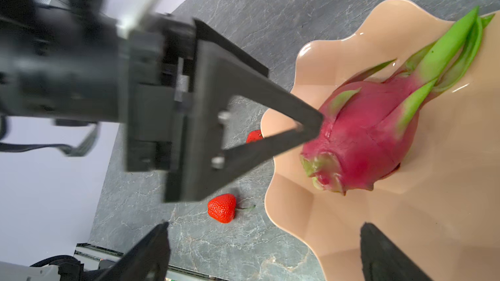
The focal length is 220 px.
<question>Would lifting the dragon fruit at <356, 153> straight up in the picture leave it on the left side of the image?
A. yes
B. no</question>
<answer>B.</answer>
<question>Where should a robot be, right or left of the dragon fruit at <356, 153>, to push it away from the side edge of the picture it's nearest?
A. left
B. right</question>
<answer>B.</answer>
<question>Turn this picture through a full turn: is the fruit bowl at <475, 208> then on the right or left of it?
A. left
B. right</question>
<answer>B.</answer>
